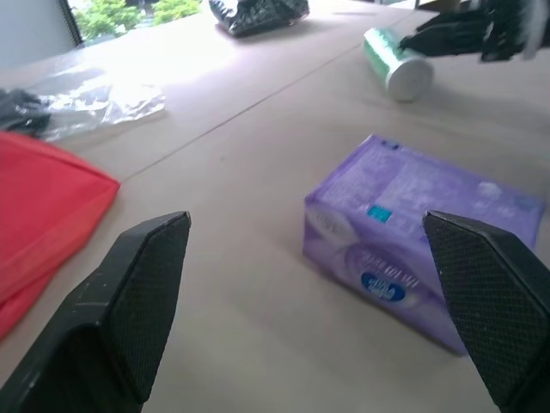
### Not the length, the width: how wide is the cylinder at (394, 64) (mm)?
49 millimetres

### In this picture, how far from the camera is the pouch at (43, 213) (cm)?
24.4 centimetres

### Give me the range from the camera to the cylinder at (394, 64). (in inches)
15.5 inches

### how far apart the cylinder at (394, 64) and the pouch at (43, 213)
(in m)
0.383 metres

